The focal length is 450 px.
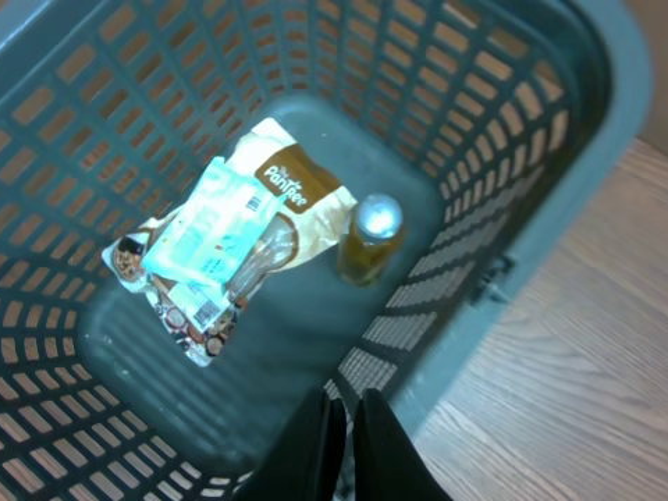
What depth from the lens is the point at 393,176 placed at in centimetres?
49.1

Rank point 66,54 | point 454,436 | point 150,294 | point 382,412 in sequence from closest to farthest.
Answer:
point 382,412, point 66,54, point 150,294, point 454,436

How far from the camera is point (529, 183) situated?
263 millimetres

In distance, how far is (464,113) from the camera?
36.3 centimetres

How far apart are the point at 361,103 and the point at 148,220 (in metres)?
0.24

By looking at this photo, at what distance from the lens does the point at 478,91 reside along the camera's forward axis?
333mm

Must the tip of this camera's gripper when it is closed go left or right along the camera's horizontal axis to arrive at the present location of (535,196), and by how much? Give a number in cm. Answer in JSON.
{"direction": "right", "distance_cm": 10.3}

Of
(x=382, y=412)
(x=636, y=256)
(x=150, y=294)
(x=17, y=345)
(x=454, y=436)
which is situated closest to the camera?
(x=382, y=412)

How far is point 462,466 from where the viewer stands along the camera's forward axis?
449 mm

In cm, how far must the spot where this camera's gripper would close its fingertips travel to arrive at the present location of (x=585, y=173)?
18.3

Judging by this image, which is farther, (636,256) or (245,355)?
(636,256)

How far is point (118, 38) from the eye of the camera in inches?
11.85

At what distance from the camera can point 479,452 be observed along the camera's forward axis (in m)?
0.45

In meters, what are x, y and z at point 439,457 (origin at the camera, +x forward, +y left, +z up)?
(0.451, -0.106, -0.208)

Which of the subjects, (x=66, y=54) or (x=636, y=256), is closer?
(x=66, y=54)

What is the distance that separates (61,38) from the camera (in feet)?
0.89

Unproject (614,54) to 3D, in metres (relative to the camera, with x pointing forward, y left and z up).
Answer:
(0.226, -0.142, 0.099)

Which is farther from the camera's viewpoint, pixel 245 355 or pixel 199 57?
pixel 245 355

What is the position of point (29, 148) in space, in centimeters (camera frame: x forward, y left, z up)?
(29.2, 19.7, 6.6)

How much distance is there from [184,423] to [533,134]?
0.39 meters

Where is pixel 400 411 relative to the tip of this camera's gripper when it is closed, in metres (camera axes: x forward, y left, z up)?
(0.101, -0.029, -0.036)

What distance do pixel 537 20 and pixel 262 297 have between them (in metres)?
0.33

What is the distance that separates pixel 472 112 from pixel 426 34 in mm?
69

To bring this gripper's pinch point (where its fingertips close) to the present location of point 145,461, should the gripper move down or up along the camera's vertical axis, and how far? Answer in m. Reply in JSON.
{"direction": "down", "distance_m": 0.138}

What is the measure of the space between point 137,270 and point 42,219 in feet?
0.36

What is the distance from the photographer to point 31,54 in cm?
26.2

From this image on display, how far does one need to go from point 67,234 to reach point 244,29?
22.7 cm
